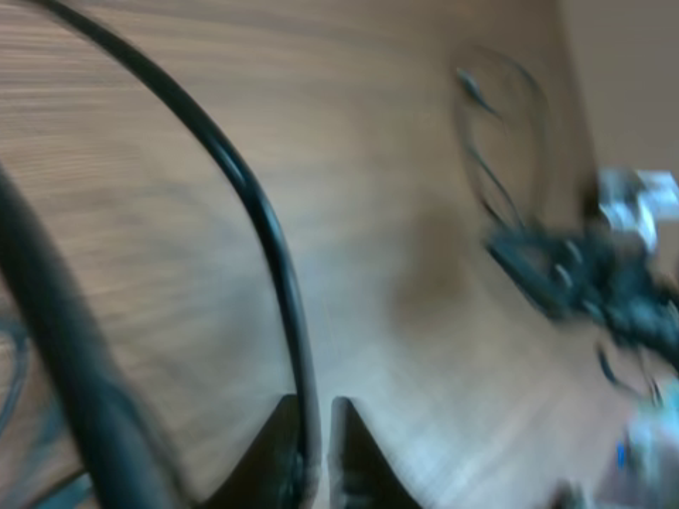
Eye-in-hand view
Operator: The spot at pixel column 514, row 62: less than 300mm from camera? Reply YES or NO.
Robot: NO
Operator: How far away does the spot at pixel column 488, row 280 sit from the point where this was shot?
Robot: 465mm
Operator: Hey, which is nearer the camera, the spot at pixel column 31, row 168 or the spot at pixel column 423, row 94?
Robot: the spot at pixel column 31, row 168
